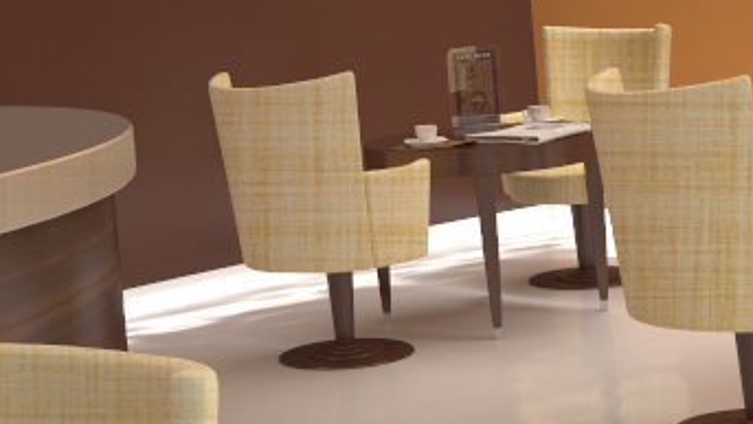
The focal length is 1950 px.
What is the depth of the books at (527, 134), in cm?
705.9
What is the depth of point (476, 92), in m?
7.298
